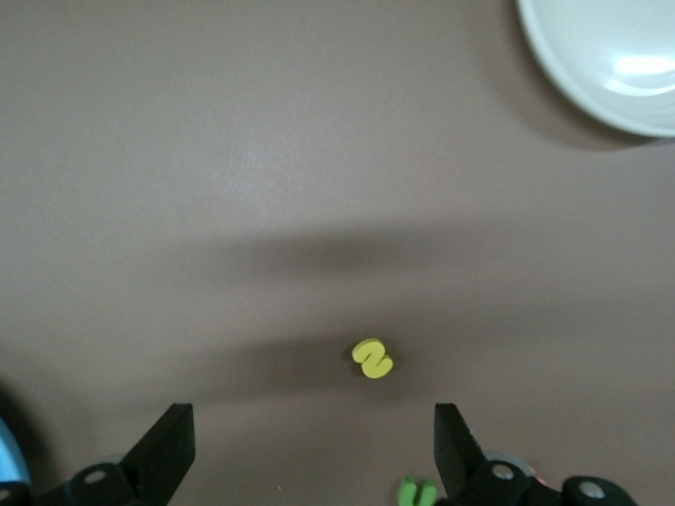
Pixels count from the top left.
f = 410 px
What depth does the camera see point (492, 127) at (centimeters)? Reply in plain English. The camera is 26.3 centimetres from point (492, 127).
Looking at this photo, what's the depth of point (556, 253) (centimeters)? Reply in plain English. Around 27.7 centimetres.
From the camera, how far is point (618, 140) (centimeters)? Reply in plain English. Looks like 27.4 centimetres.
Can you tell how far point (576, 125) is from the camera (centimeters)? Reply in plain English. I'd say 27.0 centimetres.
How much distance lies between point (492, 127) and point (307, 388), point to point (centimeters)? Reply in plain English. I get 20.9 centimetres.
Depth estimate for point (390, 72), please. Answer in centimeters. Reply in plain English. I'd estimate 25.3 centimetres.
Along the viewing direction, how far away is point (430, 130) (centimeters)? Reply in plain English. The camera is 25.9 centimetres from point (430, 130).
